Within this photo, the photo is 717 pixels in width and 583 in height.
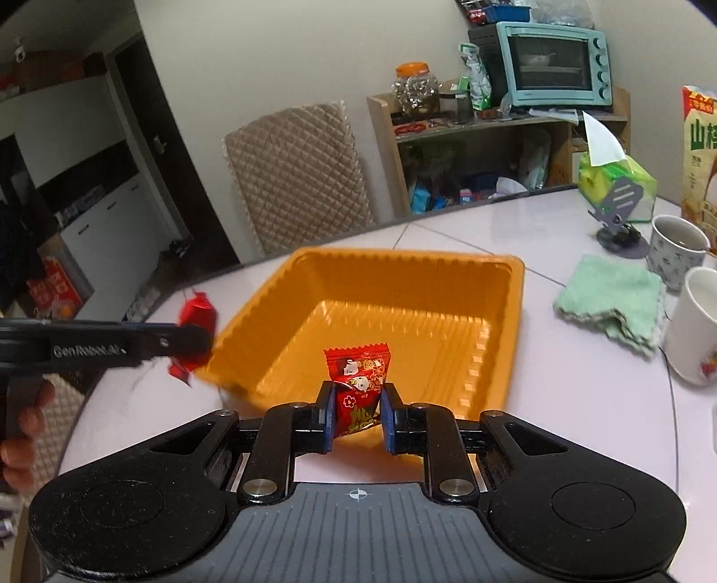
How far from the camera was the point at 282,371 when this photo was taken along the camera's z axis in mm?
359

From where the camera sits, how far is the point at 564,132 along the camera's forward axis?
2.704 feet

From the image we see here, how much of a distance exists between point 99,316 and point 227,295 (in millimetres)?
2018

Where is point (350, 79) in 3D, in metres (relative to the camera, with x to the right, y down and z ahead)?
(-0.029, -0.849, 1.023)

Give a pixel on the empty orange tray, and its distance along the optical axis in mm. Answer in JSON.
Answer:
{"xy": [511, 323], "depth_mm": 242}

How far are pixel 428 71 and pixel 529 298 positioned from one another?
38.38 inches

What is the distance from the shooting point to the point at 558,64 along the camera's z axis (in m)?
0.743

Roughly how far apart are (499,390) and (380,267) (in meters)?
0.206

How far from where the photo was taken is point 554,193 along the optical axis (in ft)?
1.696

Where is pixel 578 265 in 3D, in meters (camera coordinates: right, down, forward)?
(0.260, -0.053, 0.332)

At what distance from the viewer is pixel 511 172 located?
1.163m

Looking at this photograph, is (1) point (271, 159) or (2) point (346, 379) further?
(1) point (271, 159)

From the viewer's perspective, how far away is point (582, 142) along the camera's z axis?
83.8 cm

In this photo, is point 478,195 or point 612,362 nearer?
point 612,362

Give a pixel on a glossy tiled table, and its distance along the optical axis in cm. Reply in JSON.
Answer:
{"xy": [560, 386], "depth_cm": 25.7}

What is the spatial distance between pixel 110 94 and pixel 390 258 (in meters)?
3.284

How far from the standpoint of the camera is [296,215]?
1.116 meters

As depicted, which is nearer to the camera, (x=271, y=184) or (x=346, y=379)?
(x=346, y=379)

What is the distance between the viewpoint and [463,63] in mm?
969
